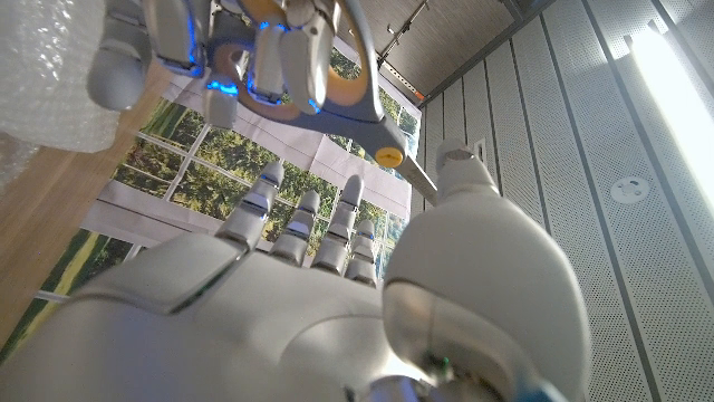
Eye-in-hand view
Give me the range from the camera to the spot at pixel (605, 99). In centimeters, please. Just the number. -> 119.0
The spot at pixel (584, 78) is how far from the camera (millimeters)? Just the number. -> 1300
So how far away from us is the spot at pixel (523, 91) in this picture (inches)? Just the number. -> 61.9
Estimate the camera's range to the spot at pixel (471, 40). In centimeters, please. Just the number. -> 186.7
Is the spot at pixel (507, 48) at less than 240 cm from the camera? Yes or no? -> yes
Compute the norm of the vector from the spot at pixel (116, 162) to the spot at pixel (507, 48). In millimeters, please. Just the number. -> 2248
